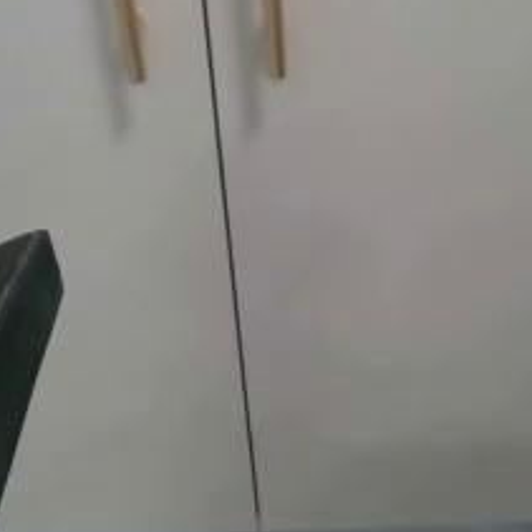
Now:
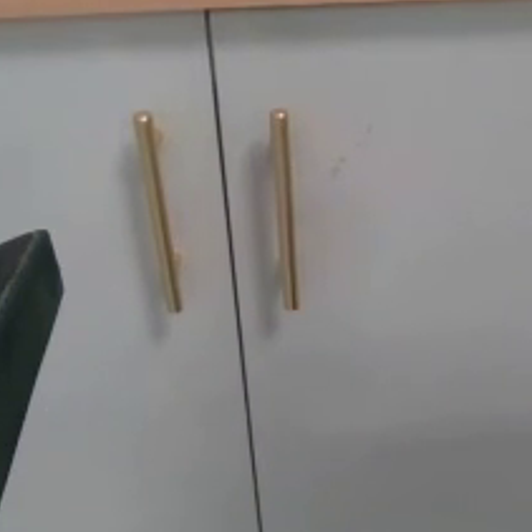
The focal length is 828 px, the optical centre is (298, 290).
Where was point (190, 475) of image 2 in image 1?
[163, 324]
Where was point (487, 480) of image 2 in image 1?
[506, 334]
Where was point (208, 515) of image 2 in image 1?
[185, 379]
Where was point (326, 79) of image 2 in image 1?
out of view
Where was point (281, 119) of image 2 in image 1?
out of view
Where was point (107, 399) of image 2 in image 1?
[64, 219]
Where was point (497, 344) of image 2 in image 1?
[520, 146]
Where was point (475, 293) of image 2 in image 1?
[494, 75]
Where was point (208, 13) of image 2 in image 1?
out of view
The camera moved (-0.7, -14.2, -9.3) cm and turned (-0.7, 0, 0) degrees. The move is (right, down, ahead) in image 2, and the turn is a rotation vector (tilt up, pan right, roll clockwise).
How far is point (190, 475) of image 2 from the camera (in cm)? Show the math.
Same point in image 1: (163, 324)
Lens distortion: small
With the camera's turn undone = (163, 324) rotated by (0.7, 0, 0) degrees = (163, 314)
Disparity in y = 314 − 475 = -161 px
Pixels from centre = 314 − 290 = 24 px
Depth = (focal length × move down − pixels from centre × move ahead) ÷ disparity = (828 × (-14.2) − 24 × (-9.3)) ÷ (-161) = (-11757.6 − (-223.2)) ÷ (-161) = -11534.4 ÷ (-161) = 71.6 cm
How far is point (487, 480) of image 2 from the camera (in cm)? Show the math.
Same point in image 1: (506, 334)
Lens distortion: small
With the camera's turn undone = (506, 334) rotated by (0.7, 0, 0) degrees = (506, 324)
Disparity in y = 324 − 480 = -156 px
Pixels from centre = 324 − 290 = 34 px
Depth = (focal length × move down − pixels from centre × move ahead) ÷ disparity = (828 × (-14.2) − 34 × (-9.3)) ÷ (-156) = (-11757.6 − (-316.2)) ÷ (-156) = -11441.4 ÷ (-156) = 73.3 cm
